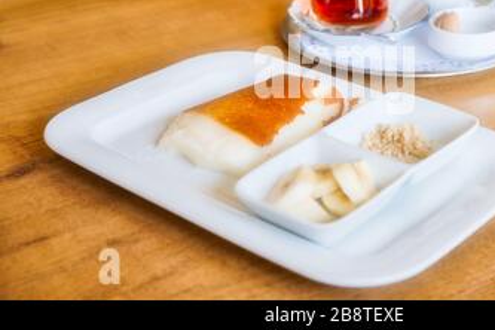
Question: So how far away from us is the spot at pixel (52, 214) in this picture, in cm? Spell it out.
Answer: seventy-seven centimetres

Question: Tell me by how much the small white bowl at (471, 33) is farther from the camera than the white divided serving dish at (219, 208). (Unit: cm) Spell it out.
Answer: twenty centimetres

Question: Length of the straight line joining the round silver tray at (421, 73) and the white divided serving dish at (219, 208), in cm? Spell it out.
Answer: twenty-one centimetres

